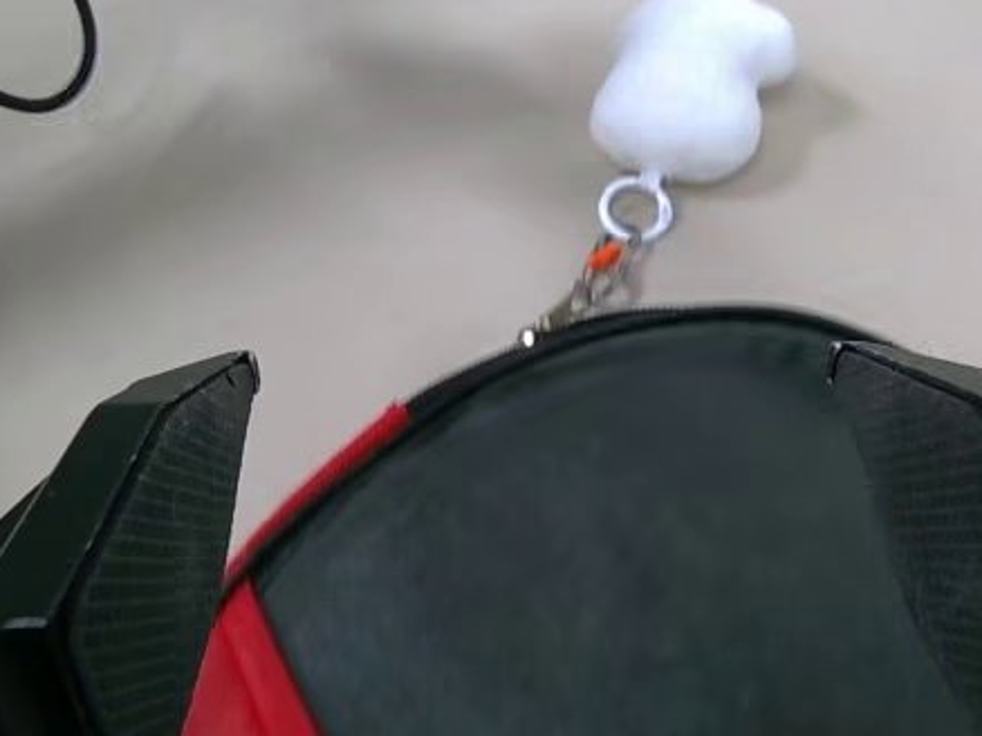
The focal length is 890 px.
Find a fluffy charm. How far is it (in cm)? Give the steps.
Position in the image: (678, 108)
Opposite edges: (621, 46), (761, 112)
Size in the image = √((761 - 621)² + (112 - 46)²) = 155 px
Actual size ≈ 5.0 cm
Distance from the camera = focal length · actual size / size in the image = 890 · 5.0 / 155 = 28.7 cm
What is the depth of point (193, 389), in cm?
8.7
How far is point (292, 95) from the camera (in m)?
0.337
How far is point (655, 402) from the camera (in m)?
0.218
